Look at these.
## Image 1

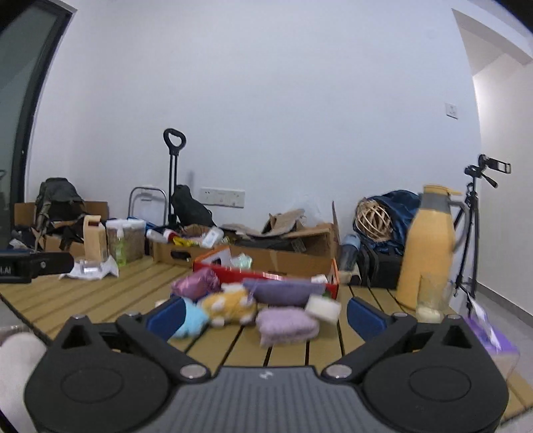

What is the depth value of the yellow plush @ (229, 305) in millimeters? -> Relative to the camera, the yellow plush @ (229, 305) sits at a depth of 418 mm.
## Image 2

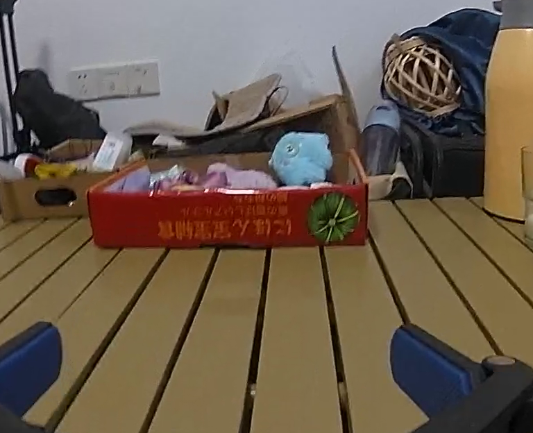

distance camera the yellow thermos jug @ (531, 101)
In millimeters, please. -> The image puts the yellow thermos jug @ (531, 101) at a depth of 572 mm.
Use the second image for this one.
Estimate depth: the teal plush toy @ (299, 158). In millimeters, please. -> The teal plush toy @ (299, 158) has a depth from the camera of 732 mm.
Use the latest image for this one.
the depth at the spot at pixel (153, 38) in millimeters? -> As far as I can tell, the spot at pixel (153, 38) is 1270 mm from the camera.
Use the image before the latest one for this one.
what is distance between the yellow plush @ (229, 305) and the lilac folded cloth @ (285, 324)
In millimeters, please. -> As the crow flies, the yellow plush @ (229, 305) to the lilac folded cloth @ (285, 324) is 106 mm.
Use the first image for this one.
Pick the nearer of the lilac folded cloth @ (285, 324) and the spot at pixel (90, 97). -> Of the lilac folded cloth @ (285, 324) and the spot at pixel (90, 97), the camera is closer to the lilac folded cloth @ (285, 324).
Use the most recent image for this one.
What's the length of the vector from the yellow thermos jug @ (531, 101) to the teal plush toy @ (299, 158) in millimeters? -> The direct distance between the yellow thermos jug @ (531, 101) and the teal plush toy @ (299, 158) works out to 332 mm.
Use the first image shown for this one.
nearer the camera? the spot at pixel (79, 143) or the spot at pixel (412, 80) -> Comparing the spot at pixel (79, 143) with the spot at pixel (412, 80), the nearer to the camera is the spot at pixel (412, 80).
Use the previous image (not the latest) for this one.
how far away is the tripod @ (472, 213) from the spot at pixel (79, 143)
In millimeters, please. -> The straight-line distance between the spot at pixel (79, 143) and the tripod @ (472, 213) is 2546 mm.
